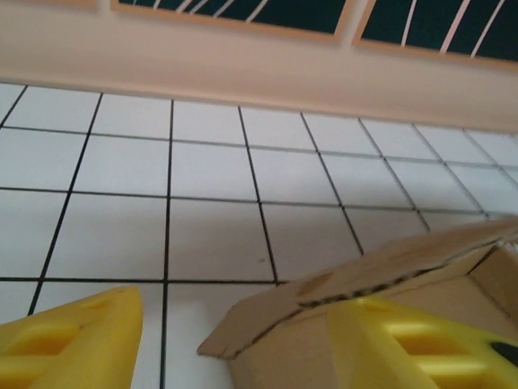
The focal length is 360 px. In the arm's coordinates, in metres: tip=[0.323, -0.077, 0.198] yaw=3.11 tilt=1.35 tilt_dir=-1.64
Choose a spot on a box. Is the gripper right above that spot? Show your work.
Box: pixel (457, 274)
Where the gripper would land: below the image
Offset right in the image ≈ 0.266 m
Offset up in the image ≈ 0.164 m
Image right, in the arm's axes = (cos(yaw), sin(yaw)) = (cos(3.11), sin(3.11)) = (-1.000, 0.032)
Image up, in the arm's axes = (-sin(yaw), cos(yaw)) = (-0.032, -1.000)
Move = offset right * image right + offset up * image up = 0.266 * (-1.000, 0.032) + 0.164 * (-0.032, -1.000) = (-0.271, -0.155) m
Goal = tip + move = (0.323, -0.077) + (-0.271, -0.155) = (0.052, -0.232) m
Length of the move = sqrt((-0.271)^2 + (-0.155)^2) = 0.312 m
Lined up (within 0.02 m)? 0.312 >= 0.02, so no
